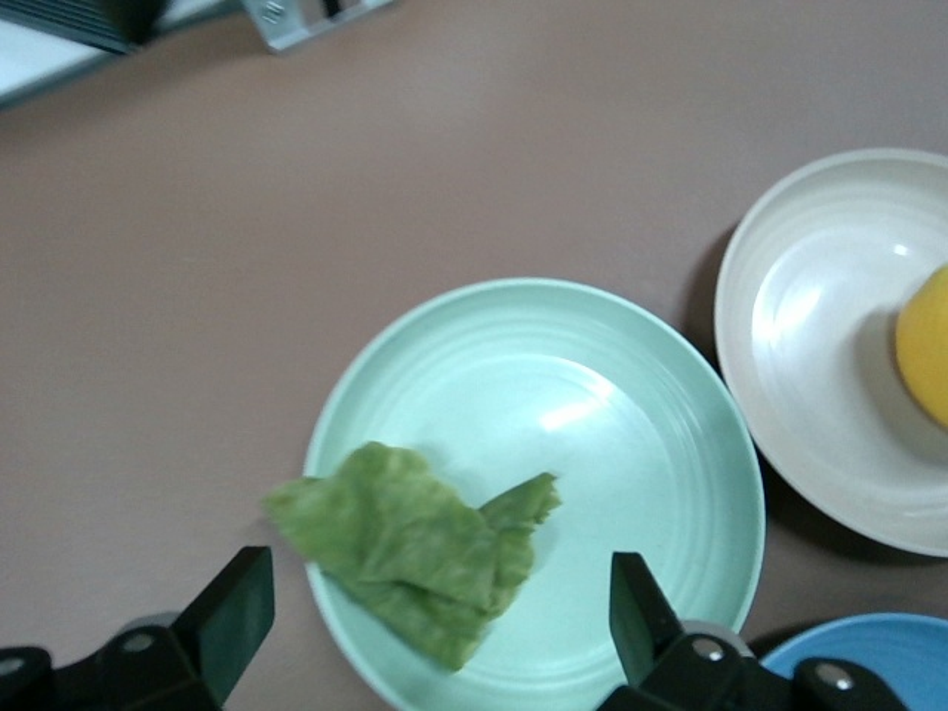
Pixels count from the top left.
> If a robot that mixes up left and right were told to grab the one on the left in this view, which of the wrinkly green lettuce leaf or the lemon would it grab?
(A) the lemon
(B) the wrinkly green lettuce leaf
A
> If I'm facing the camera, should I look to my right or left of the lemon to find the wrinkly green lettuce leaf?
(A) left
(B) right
B
